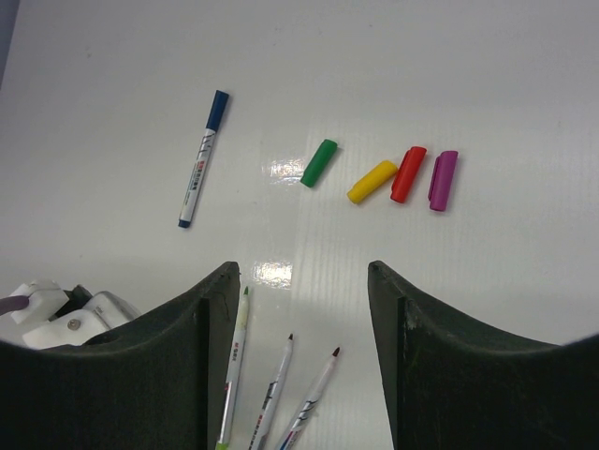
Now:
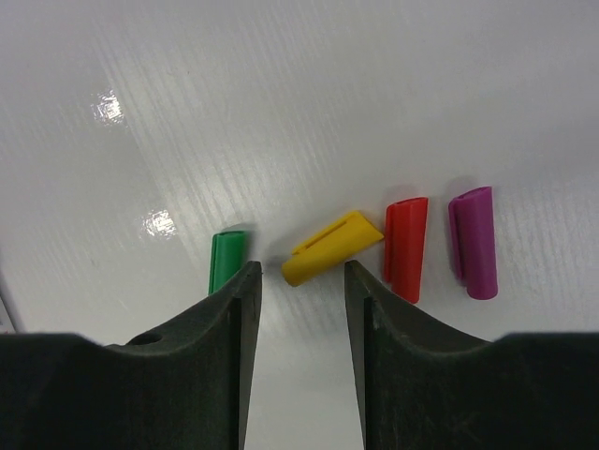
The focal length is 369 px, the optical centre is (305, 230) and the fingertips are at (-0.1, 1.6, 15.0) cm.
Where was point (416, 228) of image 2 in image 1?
[414, 164]
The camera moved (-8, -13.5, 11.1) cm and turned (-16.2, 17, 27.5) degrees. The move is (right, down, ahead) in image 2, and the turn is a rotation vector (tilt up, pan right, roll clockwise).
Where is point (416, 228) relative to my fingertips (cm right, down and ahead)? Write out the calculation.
In image 1: (414, 164)
Lens distortion: small
Without the rotation = (414, 164) rotated by (16.2, -17, -27.5) degrees = (238, 33)
Disparity in y = 33 - 228 = -195 px
Pixels from centre = 33 - 230 = -197 px
Depth = (focal length × move down - pixels from centre × move ahead) / disparity = (369 × (-13.5) - (-197) × 11.1) / (-195) = (-4981.5 - (-2186.7)) / (-195) = -2794.8 / (-195) = 14.3 cm
Right of the camera = (x - centre x) × depth / focal length = (416 - 305) × 14.3 / 369 = 4.3 cm
Down from the camera = (y - centre y) × depth / focal length = (228 - 230) × 14.3 / 369 = -0.1 cm
From the fingertips = (right, down, depth) - fingertips = (4.3, -0.1, 14.3) - (-0.1, 1.6, 15.0) = (4.4, -1.7, -0.7) cm
If I closed now, would that point be between the fingertips? maybe
